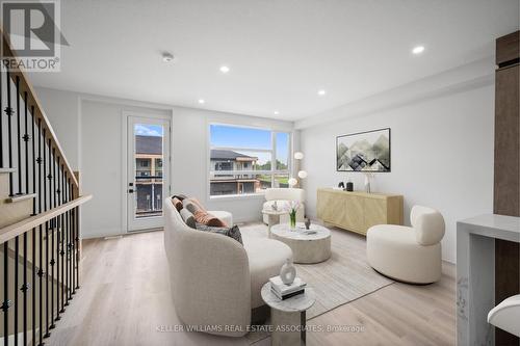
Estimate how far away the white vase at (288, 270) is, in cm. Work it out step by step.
Edges: (288, 258), (288, 285)
Real size ≈ 19.4 cm
Size in the image = 285 − 258 = 27 px
Focal length ≈ 220 px
Depth = focal length × real size ÷ size in the image = 220 × 19.4 ÷ 27 = 158.1 cm
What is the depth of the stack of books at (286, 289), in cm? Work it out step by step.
Edges: (270, 286), (306, 286)
Real size ≈ 25.3 cm
Size in the image = 306 − 270 = 36 px
Depth = focal length × real size ÷ size in the image = 220 × 25.3 ÷ 36 = 154.6 cm
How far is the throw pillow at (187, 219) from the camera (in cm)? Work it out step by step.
Edges: (182, 208), (194, 227)
Real size ≈ 20.4 cm
Size in the image = √((194 − 182)² + (227 − 208)²) = 22 px
Depth = focal length × real size ÷ size in the image = 220 × 20.4 ÷ 22 = 204.0 cm
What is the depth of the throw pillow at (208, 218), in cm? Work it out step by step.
Edges: (193, 215), (226, 224)
Real size ≈ 31.9 cm
Size in the image = √((226 − 193)² + (224 − 215)²) = 34 px
Depth = focal length × real size ÷ size in the image = 220 × 31.9 ÷ 34 = 206.4 cm
